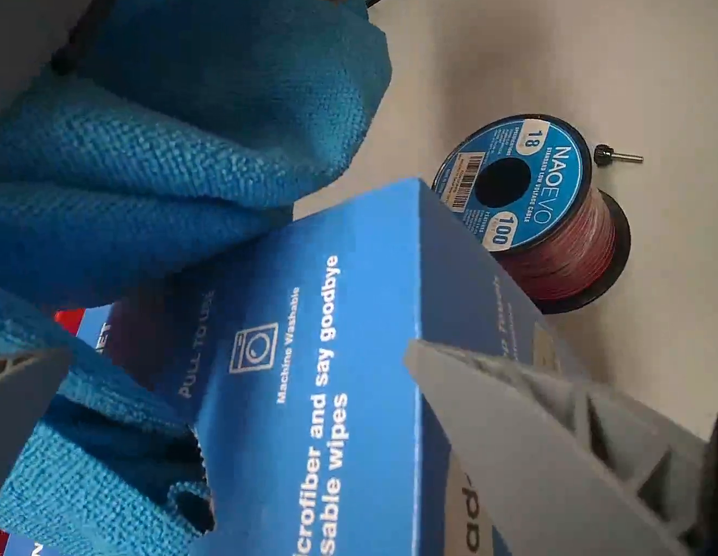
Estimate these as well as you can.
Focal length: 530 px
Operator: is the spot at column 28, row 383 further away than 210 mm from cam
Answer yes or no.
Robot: no
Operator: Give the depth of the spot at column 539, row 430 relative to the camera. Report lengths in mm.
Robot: About 82 mm.
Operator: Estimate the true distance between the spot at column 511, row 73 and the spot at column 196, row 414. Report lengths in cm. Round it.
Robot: I get 43 cm.
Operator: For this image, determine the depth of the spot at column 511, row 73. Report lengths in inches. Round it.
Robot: Its depth is about 19 in.
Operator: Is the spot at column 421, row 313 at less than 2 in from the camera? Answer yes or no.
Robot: no
